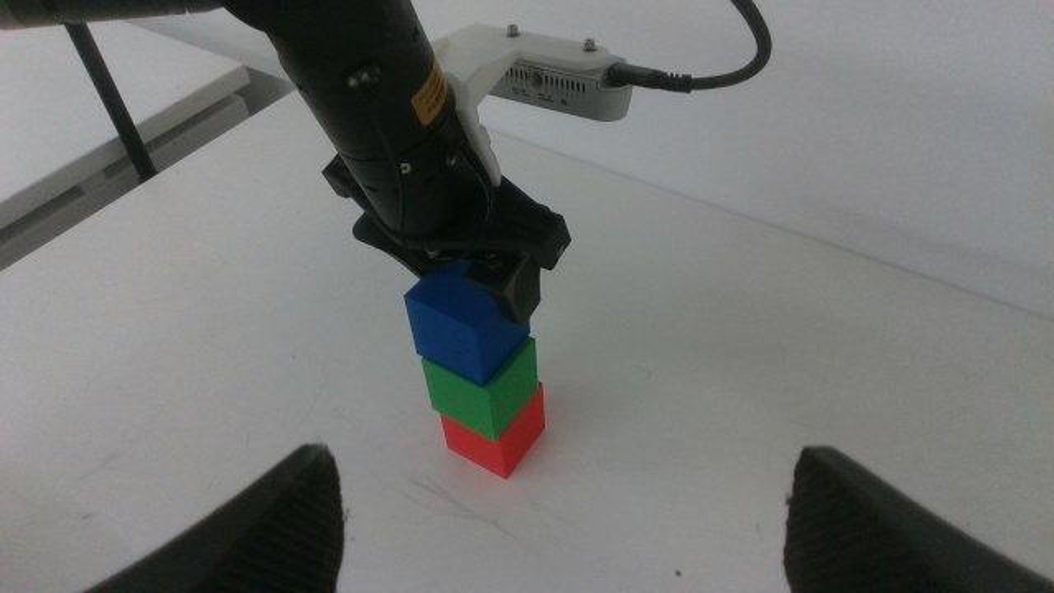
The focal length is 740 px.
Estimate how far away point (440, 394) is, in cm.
46.0
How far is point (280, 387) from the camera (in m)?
0.56
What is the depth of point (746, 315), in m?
0.60
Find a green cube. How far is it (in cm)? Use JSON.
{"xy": [481, 406], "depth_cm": 44.1}
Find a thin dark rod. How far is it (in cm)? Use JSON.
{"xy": [89, 56], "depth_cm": 70.5}
